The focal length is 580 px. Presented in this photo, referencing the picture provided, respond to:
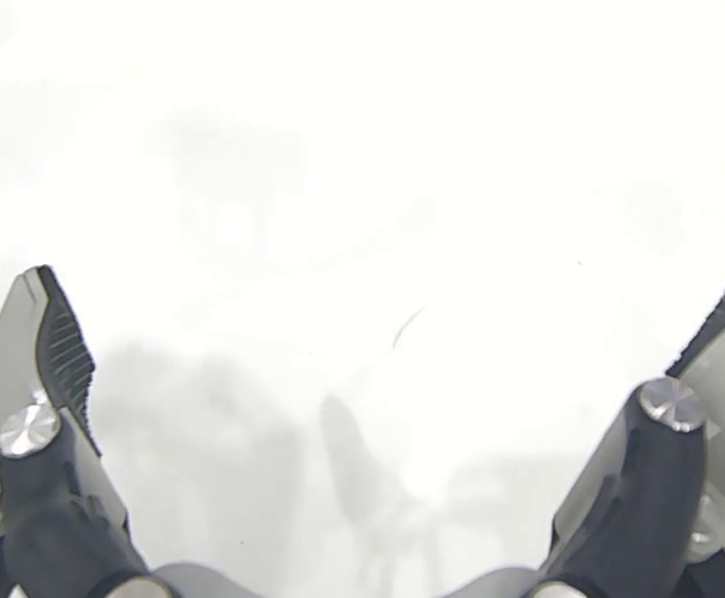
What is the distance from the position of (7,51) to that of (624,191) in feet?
1.316

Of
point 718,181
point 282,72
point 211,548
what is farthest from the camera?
point 282,72

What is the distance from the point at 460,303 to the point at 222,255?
0.126 metres

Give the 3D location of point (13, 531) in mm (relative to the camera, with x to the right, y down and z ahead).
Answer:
(-43, 28, 73)

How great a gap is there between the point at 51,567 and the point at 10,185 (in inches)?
13.73

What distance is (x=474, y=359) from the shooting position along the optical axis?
262 millimetres

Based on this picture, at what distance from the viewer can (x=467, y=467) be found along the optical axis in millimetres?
254

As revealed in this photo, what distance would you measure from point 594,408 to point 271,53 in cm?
25.4

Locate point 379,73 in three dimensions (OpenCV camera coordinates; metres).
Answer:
(0.007, -0.123, 0.301)

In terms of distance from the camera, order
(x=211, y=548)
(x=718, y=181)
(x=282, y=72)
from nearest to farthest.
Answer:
(x=718, y=181) < (x=211, y=548) < (x=282, y=72)

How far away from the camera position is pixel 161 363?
299 mm

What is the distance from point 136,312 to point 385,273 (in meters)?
0.136

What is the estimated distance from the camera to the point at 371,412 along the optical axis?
0.881 feet

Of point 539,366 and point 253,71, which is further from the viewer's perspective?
point 253,71

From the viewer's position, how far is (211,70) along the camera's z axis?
0.329m

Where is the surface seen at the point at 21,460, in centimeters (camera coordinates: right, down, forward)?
(-4.6, 2.2, 8.0)

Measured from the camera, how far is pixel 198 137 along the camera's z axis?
1.053ft

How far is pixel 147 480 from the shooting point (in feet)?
0.948

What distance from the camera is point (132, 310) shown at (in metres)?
0.309

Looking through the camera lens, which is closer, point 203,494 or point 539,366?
point 539,366

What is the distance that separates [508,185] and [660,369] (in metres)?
0.106

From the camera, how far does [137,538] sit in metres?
0.285
